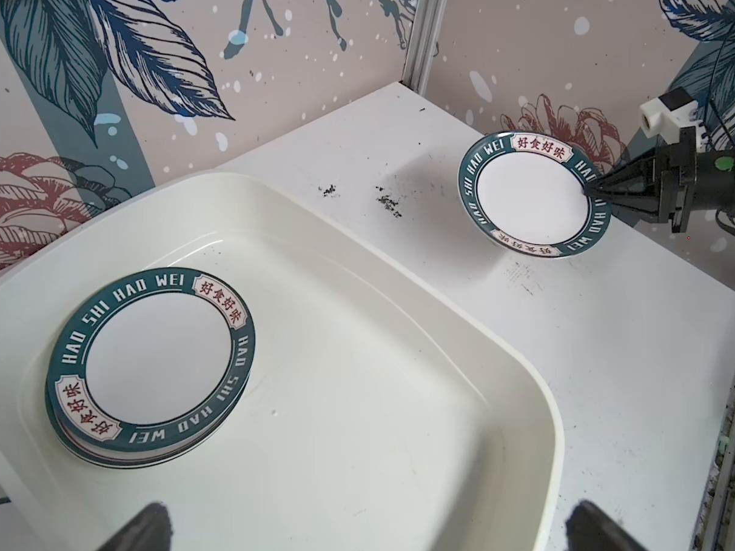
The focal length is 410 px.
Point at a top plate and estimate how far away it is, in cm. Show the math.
Location: (525, 175)
Opposite edges: (460, 170), (609, 219)
Size in the image = sqrt((609 - 460)^2 + (219 - 170)^2) = 157 px
Actual size: about 18.1 cm
Depth = focal length * actual size / size in the image = 410 * 18.1 / 157 = 47.3 cm
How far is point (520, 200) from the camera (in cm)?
49.1
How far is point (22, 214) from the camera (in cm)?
46.0
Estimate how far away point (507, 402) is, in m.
0.409
